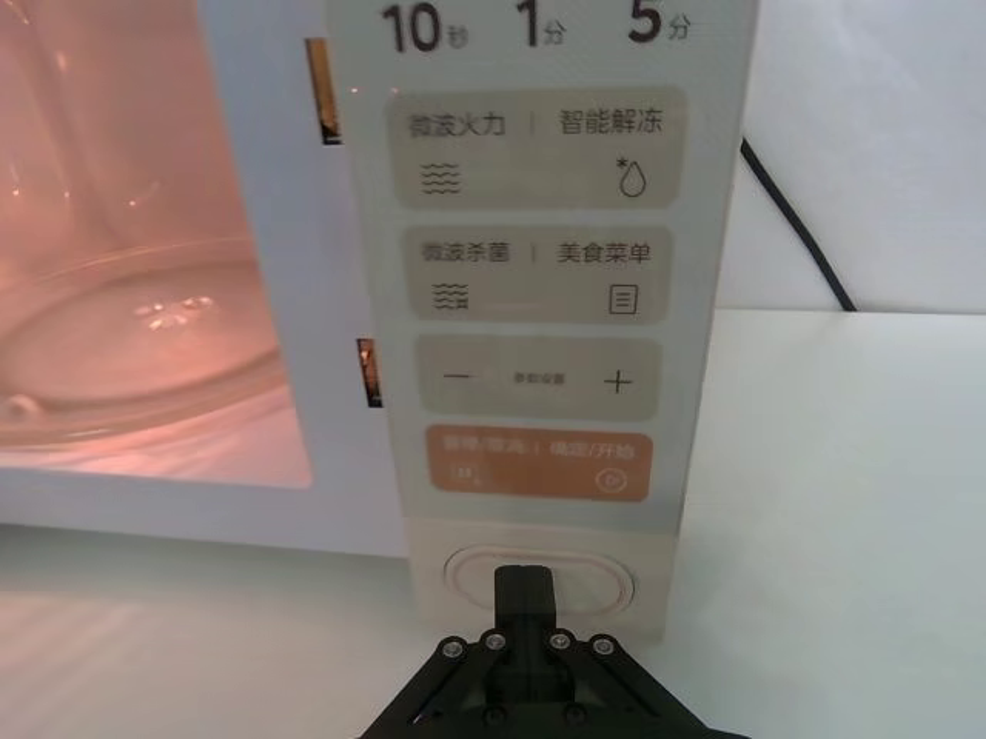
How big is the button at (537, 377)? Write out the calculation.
Real size: about 5.8 cm
Edges: (419, 375), (659, 381)
Size in the image = sqrt((659 - 419)^2 + (381 - 375)^2) = 240 px
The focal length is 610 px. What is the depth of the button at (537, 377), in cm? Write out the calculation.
Distance = focal length * real size / size in the image = 610 * 5.8 / 240 = 14.7 cm
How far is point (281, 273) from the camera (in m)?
0.143
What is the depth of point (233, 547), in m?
0.258
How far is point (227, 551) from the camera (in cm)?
25.6
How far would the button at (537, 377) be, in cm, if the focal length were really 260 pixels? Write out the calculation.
Distance = focal length * real size / size in the image = 260 * 5.8 / 240 = 6.3 cm
